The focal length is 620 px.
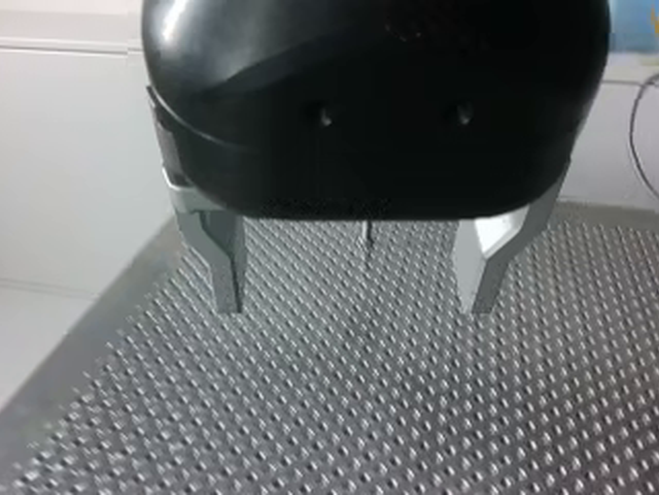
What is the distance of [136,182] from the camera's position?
151.5 centimetres

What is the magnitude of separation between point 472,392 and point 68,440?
329 millimetres

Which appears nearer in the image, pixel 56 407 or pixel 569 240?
pixel 56 407

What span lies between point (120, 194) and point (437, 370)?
47.02 inches

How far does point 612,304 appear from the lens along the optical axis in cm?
64.1

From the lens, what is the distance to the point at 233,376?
1.774 feet

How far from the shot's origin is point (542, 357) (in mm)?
570

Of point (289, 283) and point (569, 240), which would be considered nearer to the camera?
point (289, 283)

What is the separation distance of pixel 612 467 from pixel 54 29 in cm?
145.7

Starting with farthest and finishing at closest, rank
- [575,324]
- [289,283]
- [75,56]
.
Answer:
[75,56]
[289,283]
[575,324]

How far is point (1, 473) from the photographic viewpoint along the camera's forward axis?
451 millimetres

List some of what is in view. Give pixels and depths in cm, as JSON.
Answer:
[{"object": "white cabinet", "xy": [27, 155], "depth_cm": 155.1}]

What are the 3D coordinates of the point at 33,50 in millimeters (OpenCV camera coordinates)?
(-658, -438, 1391)

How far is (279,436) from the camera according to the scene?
486 mm

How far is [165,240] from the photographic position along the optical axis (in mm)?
732

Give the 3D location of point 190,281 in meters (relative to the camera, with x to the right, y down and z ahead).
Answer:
(-0.148, 0.036, 0.661)

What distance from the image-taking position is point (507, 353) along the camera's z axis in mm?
574

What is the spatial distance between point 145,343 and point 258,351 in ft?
0.351
